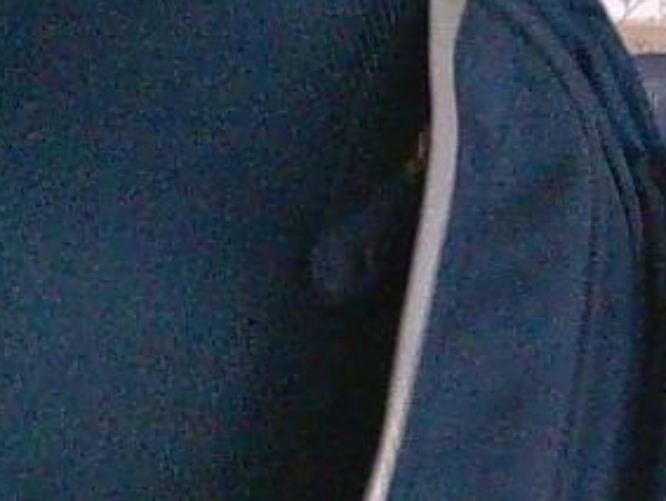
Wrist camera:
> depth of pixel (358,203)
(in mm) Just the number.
183
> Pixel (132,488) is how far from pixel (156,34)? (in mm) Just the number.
79
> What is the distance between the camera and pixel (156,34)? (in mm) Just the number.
165
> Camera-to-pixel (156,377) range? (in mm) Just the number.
160
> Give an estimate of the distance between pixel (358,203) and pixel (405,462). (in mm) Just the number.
51
